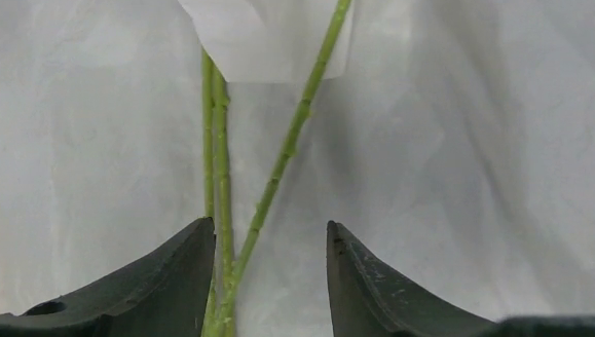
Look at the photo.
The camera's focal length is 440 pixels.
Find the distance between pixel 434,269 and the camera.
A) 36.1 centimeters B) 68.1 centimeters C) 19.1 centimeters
C
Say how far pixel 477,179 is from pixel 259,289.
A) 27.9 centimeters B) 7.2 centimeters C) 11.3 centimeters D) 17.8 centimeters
C
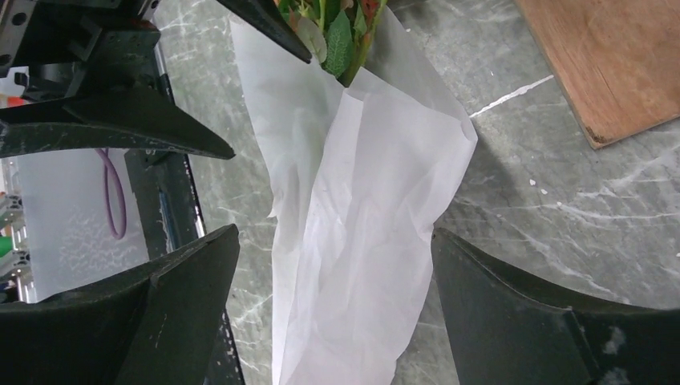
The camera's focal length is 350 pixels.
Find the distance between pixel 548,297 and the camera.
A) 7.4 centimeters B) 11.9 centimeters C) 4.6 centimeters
A
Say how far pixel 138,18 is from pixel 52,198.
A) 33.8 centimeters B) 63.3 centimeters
B
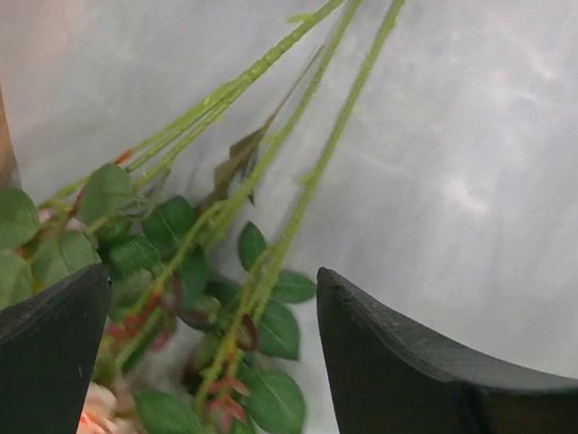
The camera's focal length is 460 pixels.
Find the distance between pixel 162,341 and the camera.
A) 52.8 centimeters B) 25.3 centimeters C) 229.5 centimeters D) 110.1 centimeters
B
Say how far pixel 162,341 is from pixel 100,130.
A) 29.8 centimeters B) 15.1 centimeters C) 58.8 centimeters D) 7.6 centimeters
B
